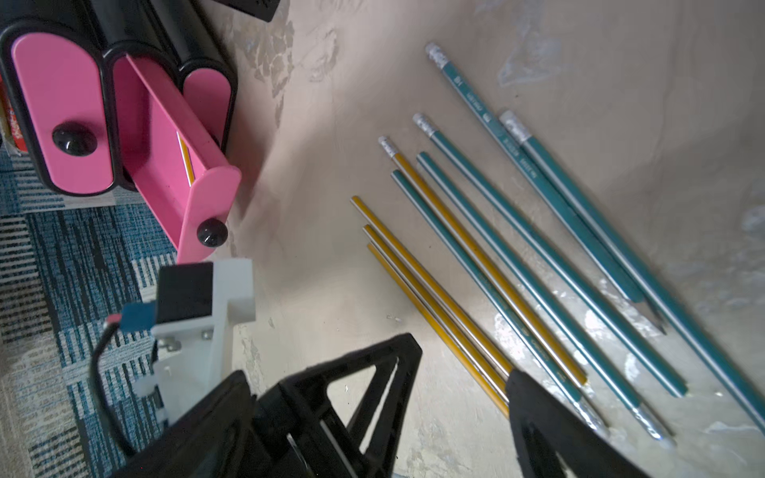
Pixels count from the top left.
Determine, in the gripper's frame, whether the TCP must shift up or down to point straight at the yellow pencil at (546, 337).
down
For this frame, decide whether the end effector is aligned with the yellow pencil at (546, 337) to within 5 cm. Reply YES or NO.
NO
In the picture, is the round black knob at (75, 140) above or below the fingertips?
above
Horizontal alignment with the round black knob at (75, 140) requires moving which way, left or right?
left
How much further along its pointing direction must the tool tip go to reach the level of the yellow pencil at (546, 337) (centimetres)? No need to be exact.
5
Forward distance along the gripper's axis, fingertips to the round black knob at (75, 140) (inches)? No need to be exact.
9
